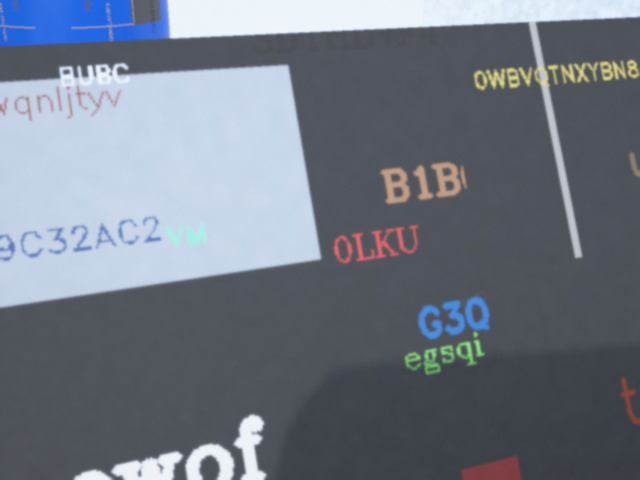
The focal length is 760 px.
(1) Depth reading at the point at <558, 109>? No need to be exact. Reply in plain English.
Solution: It's 11 centimeters away.
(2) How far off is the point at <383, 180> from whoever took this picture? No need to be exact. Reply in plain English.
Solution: It's roughly 10 centimeters from the lens.
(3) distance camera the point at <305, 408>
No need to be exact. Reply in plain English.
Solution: Somewhere near 9 centimeters.
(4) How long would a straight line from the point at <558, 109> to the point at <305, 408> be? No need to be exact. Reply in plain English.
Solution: It comes to 6 centimeters.
